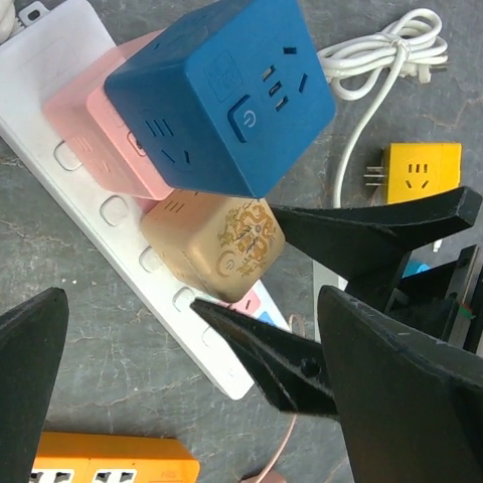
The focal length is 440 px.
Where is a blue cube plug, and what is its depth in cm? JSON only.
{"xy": [219, 93], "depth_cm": 14.5}
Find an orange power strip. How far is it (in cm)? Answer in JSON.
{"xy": [77, 458], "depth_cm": 28.1}
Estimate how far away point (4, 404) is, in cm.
9.9
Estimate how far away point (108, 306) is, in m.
0.30
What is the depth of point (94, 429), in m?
0.32
